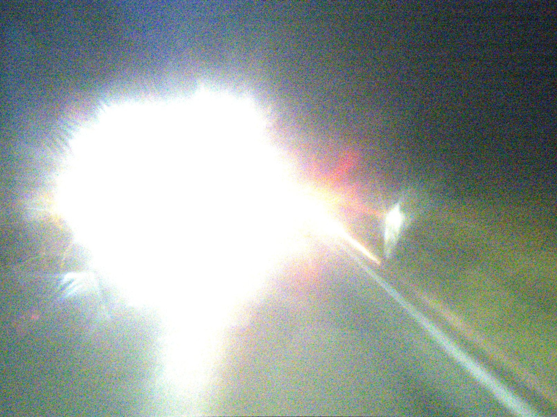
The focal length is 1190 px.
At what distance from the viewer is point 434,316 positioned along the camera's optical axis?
14.6m

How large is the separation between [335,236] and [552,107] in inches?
439

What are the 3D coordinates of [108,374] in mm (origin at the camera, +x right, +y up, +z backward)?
(-1414, -1375, -9961)

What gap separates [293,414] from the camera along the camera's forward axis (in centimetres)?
820

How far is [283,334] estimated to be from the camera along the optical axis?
12.4 metres

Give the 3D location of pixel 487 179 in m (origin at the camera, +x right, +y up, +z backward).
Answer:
(6.87, 0.95, -39.15)

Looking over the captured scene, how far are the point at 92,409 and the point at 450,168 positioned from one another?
147 ft

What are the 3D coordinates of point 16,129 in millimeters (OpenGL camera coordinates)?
(-10429, 3147, -47573)

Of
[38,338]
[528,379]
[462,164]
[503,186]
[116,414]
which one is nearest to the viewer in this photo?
[116,414]

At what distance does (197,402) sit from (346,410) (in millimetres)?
1075

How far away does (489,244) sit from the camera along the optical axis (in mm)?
24048

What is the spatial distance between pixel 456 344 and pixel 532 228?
12.9 m

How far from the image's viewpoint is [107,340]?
39.0ft

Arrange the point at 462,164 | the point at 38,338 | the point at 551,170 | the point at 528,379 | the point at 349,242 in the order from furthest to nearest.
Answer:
the point at 462,164, the point at 551,170, the point at 349,242, the point at 38,338, the point at 528,379

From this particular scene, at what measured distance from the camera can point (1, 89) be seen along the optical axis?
4747 centimetres

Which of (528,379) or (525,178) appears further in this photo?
(525,178)

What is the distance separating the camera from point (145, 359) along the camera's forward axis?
10658 millimetres

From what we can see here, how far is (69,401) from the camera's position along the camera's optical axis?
856cm

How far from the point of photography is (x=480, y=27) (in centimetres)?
4088

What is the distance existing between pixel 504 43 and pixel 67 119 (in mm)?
21157

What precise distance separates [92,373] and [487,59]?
32784 millimetres

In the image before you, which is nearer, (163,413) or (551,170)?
(163,413)

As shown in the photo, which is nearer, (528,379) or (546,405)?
(546,405)
